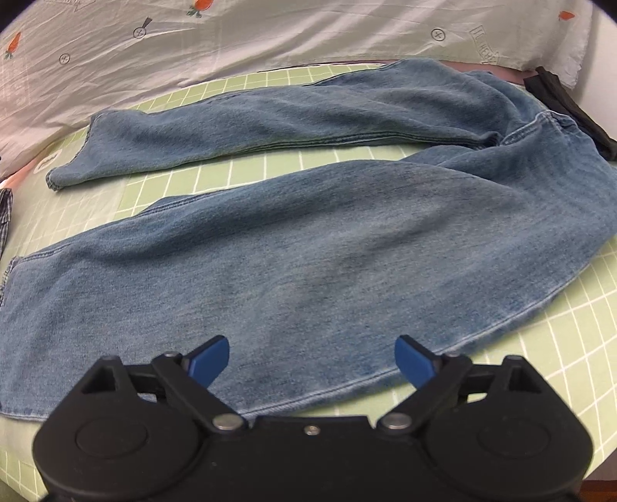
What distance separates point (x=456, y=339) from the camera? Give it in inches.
approximately 6.6 inches
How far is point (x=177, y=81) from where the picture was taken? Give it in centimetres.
approximately 43.2 centimetres
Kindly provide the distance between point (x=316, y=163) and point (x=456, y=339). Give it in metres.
approximately 0.197 metres
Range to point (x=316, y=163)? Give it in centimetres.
approximately 26.3 centimetres
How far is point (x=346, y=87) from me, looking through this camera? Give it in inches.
approximately 13.4 inches
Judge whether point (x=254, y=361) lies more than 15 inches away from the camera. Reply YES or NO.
NO
